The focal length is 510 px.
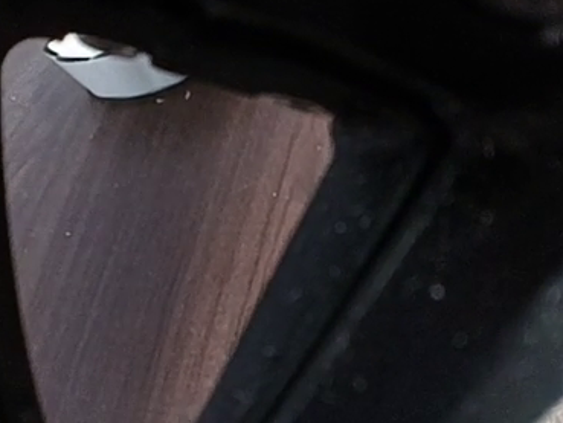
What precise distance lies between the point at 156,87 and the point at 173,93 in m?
0.01

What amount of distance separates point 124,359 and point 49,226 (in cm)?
10.4

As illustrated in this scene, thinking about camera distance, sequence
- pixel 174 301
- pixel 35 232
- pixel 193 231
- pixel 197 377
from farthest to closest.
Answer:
pixel 35 232 → pixel 193 231 → pixel 174 301 → pixel 197 377

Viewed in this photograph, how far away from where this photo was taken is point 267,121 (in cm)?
28.7

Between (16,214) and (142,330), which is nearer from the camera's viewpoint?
(142,330)

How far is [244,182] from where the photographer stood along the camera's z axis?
0.26m

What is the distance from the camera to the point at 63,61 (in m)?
0.30

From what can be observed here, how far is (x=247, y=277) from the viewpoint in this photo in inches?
8.78

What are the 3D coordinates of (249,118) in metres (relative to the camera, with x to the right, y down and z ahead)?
(-0.018, -0.053, 0.291)

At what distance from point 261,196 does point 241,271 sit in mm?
43

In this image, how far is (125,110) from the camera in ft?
1.06

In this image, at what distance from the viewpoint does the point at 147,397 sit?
0.642 ft

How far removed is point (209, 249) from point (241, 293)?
0.099 feet

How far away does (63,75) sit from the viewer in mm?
377

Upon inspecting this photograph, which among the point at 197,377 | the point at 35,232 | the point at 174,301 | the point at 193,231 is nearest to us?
the point at 197,377

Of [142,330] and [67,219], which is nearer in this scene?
[142,330]

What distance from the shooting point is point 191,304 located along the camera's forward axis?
8.67 inches

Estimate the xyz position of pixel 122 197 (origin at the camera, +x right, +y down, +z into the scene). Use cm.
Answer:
(-8.6, -0.8, 27.1)

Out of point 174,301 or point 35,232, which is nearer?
point 174,301

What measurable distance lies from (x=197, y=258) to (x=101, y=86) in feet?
0.52

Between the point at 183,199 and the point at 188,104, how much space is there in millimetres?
79

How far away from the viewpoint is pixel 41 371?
0.21 metres

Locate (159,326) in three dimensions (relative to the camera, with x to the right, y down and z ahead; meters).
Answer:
(-0.054, 0.049, 0.216)
